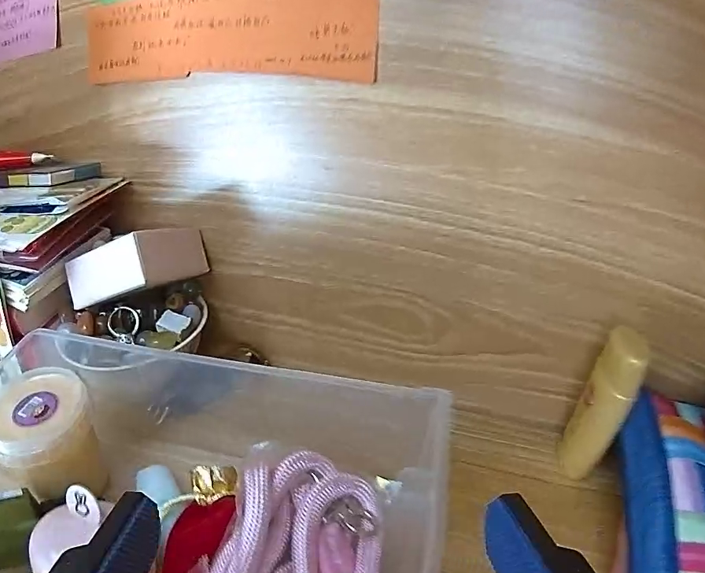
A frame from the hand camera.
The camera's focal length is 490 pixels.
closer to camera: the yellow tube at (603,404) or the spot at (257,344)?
The yellow tube at (603,404).
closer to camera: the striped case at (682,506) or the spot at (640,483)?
The striped case at (682,506).
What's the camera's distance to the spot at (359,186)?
Approximately 29.1 centimeters.
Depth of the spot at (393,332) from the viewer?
Approximately 32.6 centimeters.
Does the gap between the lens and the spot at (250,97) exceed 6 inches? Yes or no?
Yes.
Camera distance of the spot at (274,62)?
Approximately 26.7 centimeters.
